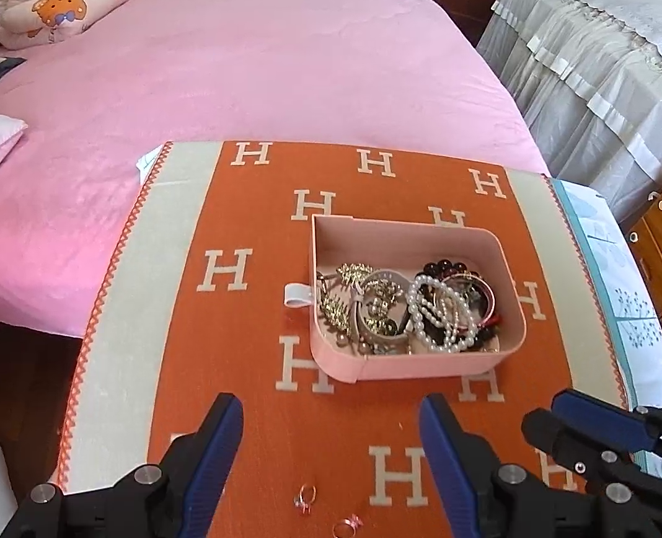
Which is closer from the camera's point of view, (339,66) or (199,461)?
(199,461)

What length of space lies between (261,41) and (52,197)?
738mm

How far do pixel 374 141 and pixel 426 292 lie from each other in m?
0.448

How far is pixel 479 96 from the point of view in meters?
0.894

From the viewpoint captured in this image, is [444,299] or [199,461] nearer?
[199,461]

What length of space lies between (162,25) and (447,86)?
995 mm

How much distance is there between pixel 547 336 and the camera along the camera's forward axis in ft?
1.106

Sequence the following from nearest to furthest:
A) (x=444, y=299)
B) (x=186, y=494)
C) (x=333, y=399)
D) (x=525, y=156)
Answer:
(x=186, y=494) < (x=333, y=399) < (x=444, y=299) < (x=525, y=156)

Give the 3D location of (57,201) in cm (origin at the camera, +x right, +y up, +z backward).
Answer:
(-48.1, 12.8, -54.4)

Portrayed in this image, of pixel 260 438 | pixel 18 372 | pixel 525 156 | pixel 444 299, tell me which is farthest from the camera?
pixel 18 372

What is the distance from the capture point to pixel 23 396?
2.603ft

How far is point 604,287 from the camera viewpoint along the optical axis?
38.9cm

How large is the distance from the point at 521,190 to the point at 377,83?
540mm

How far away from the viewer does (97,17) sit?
1138 millimetres

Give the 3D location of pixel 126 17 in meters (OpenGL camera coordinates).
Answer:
(-0.831, 1.050, -1.150)

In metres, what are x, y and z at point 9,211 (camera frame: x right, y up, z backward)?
(-0.597, 0.121, -0.520)

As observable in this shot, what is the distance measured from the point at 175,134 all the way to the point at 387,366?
0.618 meters

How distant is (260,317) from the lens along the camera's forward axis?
31.7 cm

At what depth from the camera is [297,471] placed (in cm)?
24.7

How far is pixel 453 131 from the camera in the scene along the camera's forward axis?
76.3 cm

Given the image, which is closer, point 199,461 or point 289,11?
point 199,461

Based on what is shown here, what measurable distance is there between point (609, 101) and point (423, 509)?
144.5 cm

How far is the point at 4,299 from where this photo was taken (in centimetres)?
54.7
